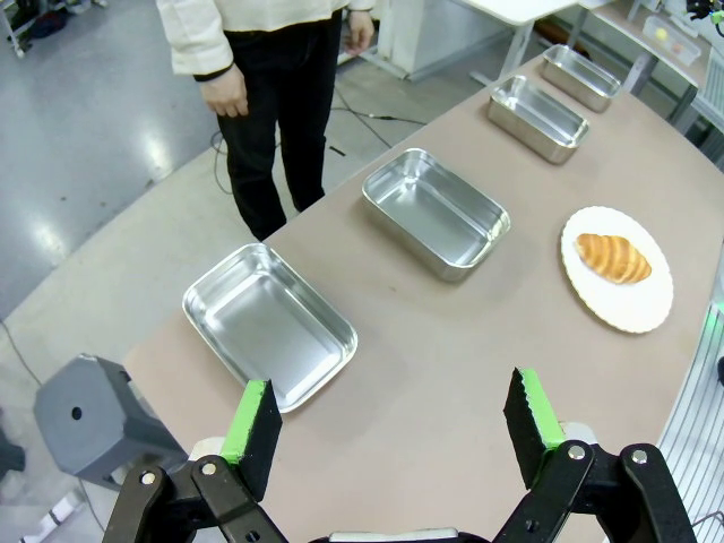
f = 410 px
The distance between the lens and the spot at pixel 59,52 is two hundred thirty-one centimetres.
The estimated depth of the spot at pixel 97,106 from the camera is one hundred ninety-six centimetres.
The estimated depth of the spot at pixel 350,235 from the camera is fifty-five centimetres.
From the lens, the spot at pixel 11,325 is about one hundred thirty-three centimetres away.
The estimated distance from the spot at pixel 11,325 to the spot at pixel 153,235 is eighty-one centimetres.
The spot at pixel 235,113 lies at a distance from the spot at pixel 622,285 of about eighty-one centimetres.
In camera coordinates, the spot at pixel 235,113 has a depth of eighty-one centimetres.
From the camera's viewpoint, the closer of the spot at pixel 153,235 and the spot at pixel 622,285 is the spot at pixel 622,285.
